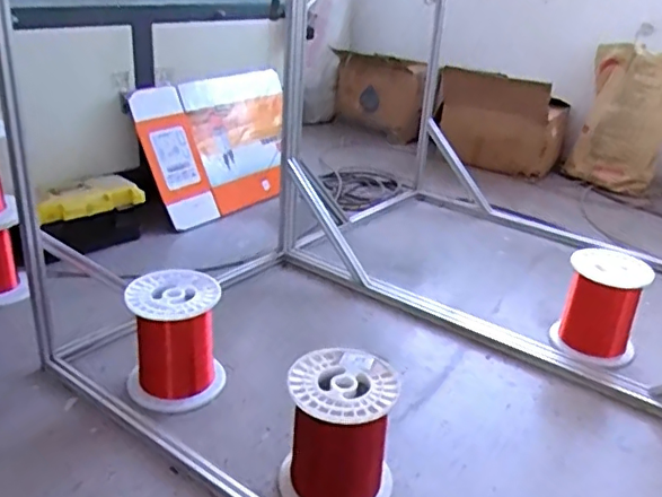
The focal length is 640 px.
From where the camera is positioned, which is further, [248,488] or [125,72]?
[125,72]

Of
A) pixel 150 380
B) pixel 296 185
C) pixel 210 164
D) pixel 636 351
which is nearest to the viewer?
pixel 150 380

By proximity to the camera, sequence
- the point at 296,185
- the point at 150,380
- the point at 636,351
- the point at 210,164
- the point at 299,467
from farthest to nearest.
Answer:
the point at 210,164, the point at 296,185, the point at 636,351, the point at 150,380, the point at 299,467

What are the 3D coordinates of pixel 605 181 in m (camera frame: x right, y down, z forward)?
(1.155, -0.283, 2.706)

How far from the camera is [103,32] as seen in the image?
186.1 centimetres

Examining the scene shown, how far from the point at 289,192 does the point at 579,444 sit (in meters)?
1.055

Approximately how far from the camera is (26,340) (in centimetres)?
142.6

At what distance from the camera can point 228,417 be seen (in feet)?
4.411

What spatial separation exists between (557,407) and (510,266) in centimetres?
68.5

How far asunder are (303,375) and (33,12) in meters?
1.123

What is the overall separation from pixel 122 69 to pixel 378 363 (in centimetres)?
134.7

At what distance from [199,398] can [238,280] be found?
20.08 inches

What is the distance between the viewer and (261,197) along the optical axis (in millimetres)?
2308

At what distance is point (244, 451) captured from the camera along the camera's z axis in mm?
1248

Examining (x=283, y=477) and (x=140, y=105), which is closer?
(x=283, y=477)

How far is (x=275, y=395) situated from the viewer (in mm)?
1405

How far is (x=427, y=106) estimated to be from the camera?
8.030 feet

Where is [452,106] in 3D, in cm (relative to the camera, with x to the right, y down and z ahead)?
(54.3, -63.1, 286.6)

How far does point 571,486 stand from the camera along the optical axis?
4.087ft

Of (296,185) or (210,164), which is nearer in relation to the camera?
(296,185)

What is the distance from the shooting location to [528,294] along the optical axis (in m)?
1.913

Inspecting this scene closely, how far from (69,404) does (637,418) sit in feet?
4.056

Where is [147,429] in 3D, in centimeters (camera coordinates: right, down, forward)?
(-37.5, 36.9, 131.2)
